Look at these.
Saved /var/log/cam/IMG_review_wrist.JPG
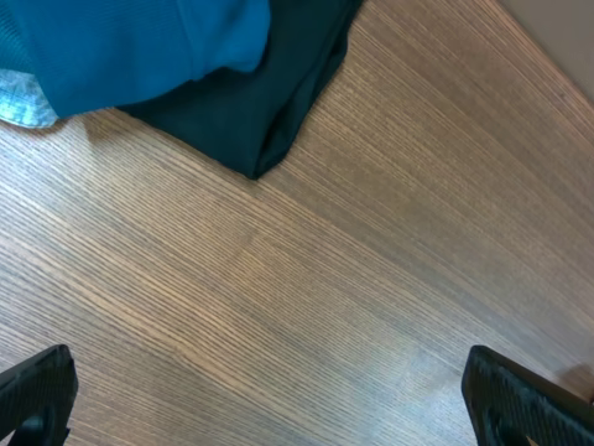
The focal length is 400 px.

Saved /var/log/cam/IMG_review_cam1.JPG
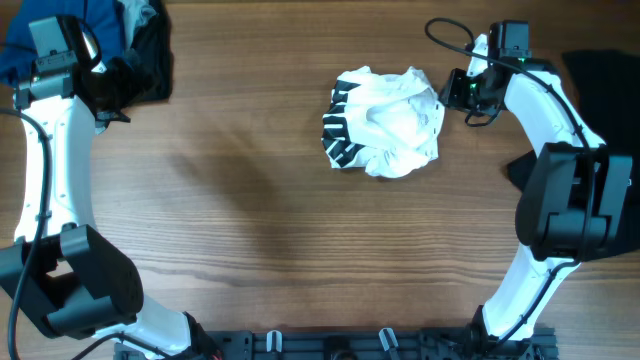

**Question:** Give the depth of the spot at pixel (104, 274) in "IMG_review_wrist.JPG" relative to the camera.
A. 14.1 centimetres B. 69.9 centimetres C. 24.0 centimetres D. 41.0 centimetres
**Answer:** C.

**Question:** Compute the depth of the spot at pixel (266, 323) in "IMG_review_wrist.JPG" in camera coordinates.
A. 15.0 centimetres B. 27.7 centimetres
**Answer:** B.

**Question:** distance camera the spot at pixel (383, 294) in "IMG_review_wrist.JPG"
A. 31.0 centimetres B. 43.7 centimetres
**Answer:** A.

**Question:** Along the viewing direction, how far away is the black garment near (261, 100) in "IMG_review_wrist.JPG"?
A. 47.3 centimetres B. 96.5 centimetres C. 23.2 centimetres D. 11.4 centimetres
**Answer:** C.

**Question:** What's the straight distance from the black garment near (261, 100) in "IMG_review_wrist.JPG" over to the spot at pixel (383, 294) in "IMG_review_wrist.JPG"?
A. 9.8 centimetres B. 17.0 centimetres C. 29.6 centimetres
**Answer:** B.

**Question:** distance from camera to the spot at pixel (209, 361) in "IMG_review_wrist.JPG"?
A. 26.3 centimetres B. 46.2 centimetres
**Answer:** A.

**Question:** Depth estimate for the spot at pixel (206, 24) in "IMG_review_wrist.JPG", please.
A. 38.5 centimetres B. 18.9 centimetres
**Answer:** B.

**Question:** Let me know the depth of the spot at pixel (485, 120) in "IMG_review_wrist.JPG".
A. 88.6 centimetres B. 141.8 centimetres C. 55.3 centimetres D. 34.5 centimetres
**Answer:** D.

